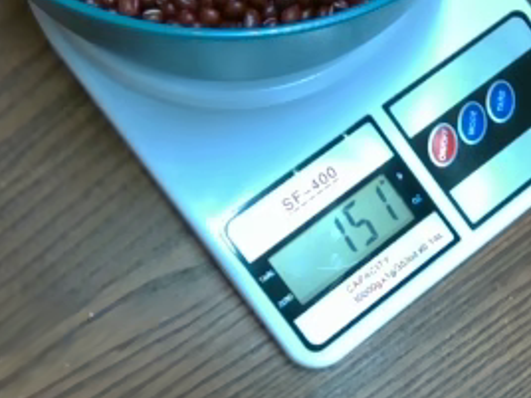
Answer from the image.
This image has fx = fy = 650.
After a horizontal flip of this frame, like a selfie preview, where would the display near (371,214) appear: right or left?
Left.
Which half of the photo could you skip when looking for the display near (371,214), left or right?
Left.
